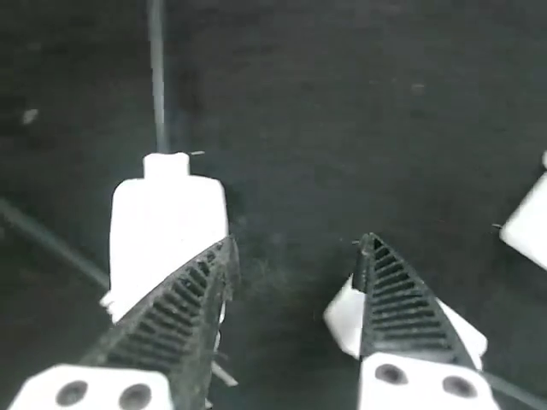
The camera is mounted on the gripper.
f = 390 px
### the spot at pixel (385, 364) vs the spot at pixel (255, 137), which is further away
spot at pixel (255, 137)

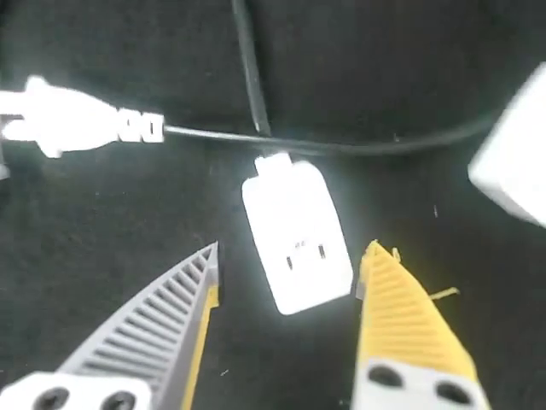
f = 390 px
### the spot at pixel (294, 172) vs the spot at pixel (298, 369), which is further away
spot at pixel (298, 369)

